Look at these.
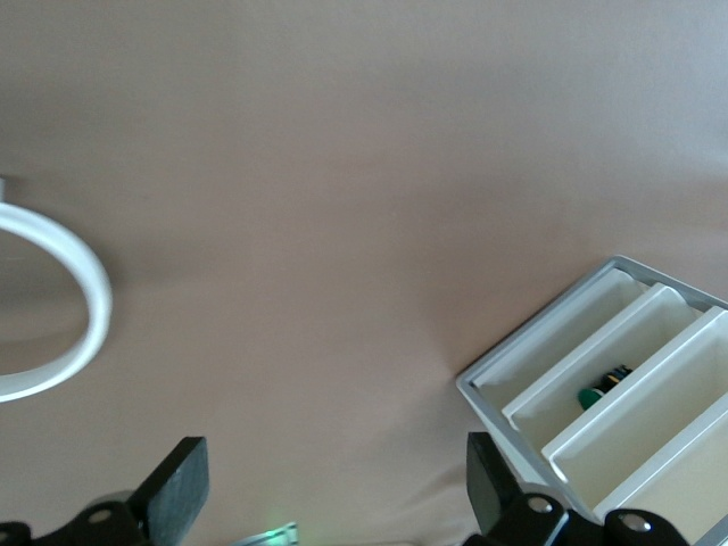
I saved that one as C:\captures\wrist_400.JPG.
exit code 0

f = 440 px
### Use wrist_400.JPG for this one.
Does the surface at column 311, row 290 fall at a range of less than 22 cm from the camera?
no

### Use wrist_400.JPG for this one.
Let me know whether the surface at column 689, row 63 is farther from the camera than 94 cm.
no

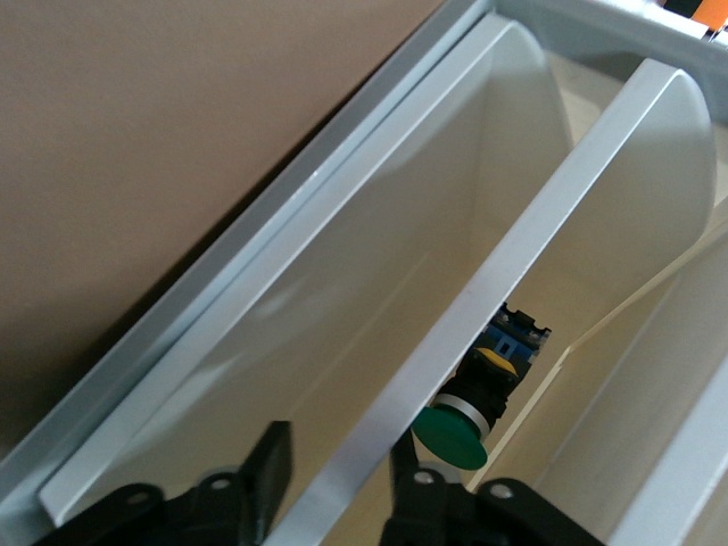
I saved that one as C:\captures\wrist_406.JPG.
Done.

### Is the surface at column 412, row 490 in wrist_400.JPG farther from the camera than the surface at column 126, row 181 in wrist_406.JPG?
yes

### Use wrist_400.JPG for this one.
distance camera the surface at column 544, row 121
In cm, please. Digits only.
45.1

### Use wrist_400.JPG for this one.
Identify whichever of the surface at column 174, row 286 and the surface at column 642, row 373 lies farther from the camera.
surface at column 642, row 373

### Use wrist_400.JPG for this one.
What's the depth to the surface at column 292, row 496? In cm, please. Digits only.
57.4

